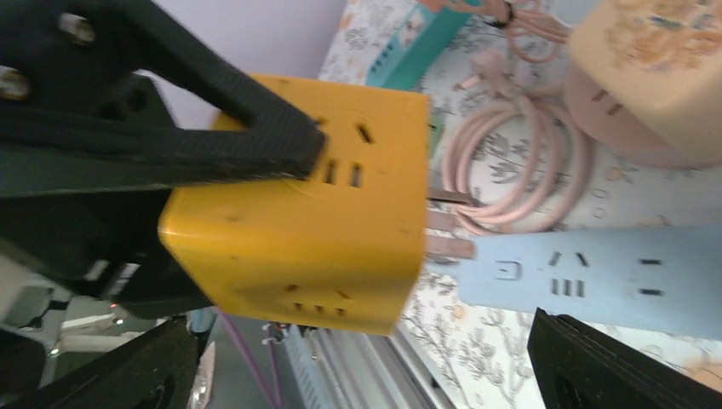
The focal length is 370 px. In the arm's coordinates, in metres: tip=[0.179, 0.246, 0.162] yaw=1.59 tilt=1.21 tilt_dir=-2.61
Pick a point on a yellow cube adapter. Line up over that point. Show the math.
Yellow cube adapter: at (299, 250)
Going straight down, the gripper lands at: (632, 372)
Offset right in the picture ≈ 0.011 m (as if seen from straight overhead; perspective puts the point's pixel left of the landing spot)
Offset up in the picture ≈ 0.014 m
Picture right, in the arm's axes = (cos(yaw), sin(yaw)) = (cos(1.59), sin(1.59)) = (-0.019, 1.000)
Picture up, in the arm's axes = (-sin(yaw), cos(yaw)) = (-1.000, -0.019)
Move = offset right × picture right + offset up × picture up = 0.011 × (-0.019, 1.000) + 0.014 × (-1.000, -0.019) = (-0.014, 0.011) m
New position = tip + move = (0.179, 0.246) + (-0.014, 0.011) = (0.165, 0.257) m
Length of the move = √((-0.014)² + 0.011²) = 0.018 m
Lined up before the move (within 0.02 m)? 0.018 < 0.02, so yes
